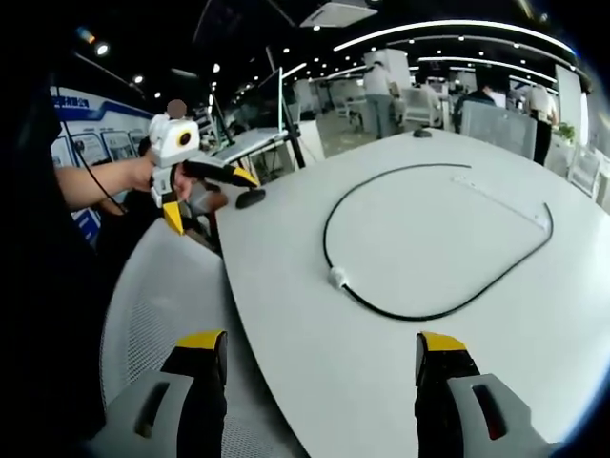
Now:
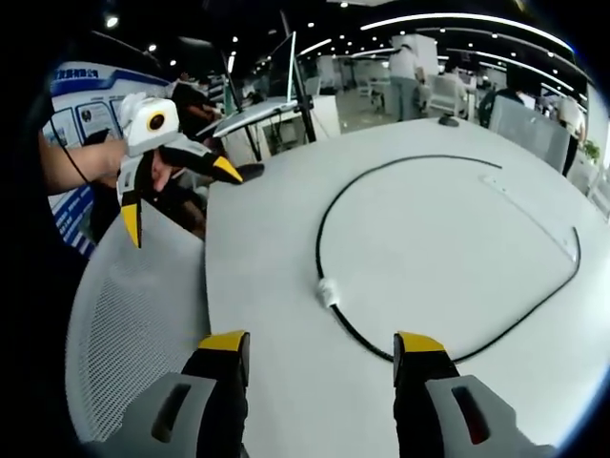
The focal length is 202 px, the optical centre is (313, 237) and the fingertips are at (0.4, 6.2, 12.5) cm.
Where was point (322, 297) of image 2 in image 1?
[335, 281]
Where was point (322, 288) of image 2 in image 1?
[334, 273]
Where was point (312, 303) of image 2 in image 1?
[326, 286]
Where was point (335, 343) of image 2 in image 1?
[349, 314]
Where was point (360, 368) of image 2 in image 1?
[374, 329]
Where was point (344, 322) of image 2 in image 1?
[355, 296]
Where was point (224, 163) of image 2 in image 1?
[242, 172]
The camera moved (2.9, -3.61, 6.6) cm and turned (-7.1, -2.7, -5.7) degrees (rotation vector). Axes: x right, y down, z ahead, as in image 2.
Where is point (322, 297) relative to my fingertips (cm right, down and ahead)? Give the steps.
In image 1: (335, 281)
Lens distortion: small
Without the rotation = (335, 281) rotated by (7.1, 2.7, 5.7) degrees = (341, 258)
Parallax in y = 258 - 297 = -39 px
Pixels from centre = 258 - 237 = 21 px
Depth = (focal length * move down - pixels from centre * move ahead) / parallax = (202 * (-3.61) - 21 * 6.6) / (-39) = (-729.22 - 138.6) / (-39) = -867.82 / (-39) = 22.3 cm
Right of the camera ≈ 1.0 cm
Down from the camera ≈ 6.8 cm
Offset = (right, down, depth) - fingertips = (1.0, 6.8, 22.3) - (0.4, 6.2, 12.5) = (0.6, 0.6, 9.8) cm
Between the fingers? no
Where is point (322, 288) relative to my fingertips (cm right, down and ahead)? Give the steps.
In image 1: (334, 273)
Lens distortion: small
Without the rotation = (334, 273) rotated by (7.1, 2.7, 5.7) degrees = (341, 250)
Parallax in y = 250 - 288 = -38 px
Pixels from centre = 250 - 237 = 13 px
Depth = (focal length * move down - pixels from centre * move ahead) / parallax = (202 * (-3.61) - 13 * 6.6) / (-38) = (-729.22 - 85.8) / (-38) = -815.02 / (-38) = 21.4 cm
Right of the camera = (x - centre x) * depth / focal length = (322 - 313) * 21.4 / 202 = 1.0 cm
Down from the camera = (y - centre y) * depth / focal length = (288 - 237) * 21.4 / 202 = 5.4 cm
Offset = (right, down, depth) - fingertips = (1.0, 5.4, 21.4) - (0.4, 6.2, 12.5) = (0.6, -0.8, 8.9) cm
Between the fingers? no
